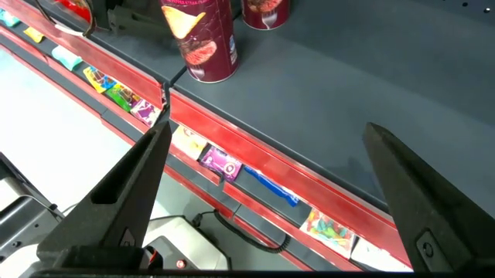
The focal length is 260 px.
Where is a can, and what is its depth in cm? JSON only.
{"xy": [198, 18], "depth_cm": 22.5}
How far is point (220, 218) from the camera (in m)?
1.08
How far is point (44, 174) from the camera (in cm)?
129.5
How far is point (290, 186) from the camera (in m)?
0.28
